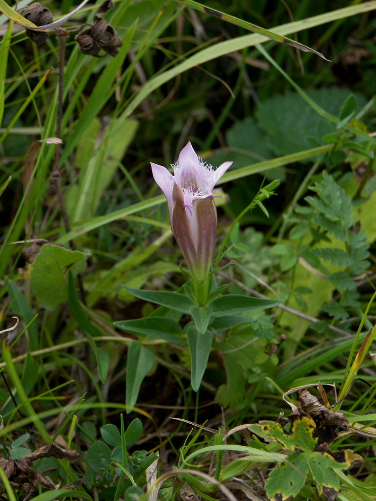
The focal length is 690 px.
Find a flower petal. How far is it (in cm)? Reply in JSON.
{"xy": [164, 184], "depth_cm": 20.4}
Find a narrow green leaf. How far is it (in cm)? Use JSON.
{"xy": [161, 199], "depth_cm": 25.2}
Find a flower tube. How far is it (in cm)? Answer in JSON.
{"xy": [192, 208], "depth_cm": 20.2}
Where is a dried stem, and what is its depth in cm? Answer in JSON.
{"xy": [58, 135], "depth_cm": 24.4}
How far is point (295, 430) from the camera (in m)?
0.200
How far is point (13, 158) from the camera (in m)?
0.315
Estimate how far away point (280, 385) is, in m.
0.243
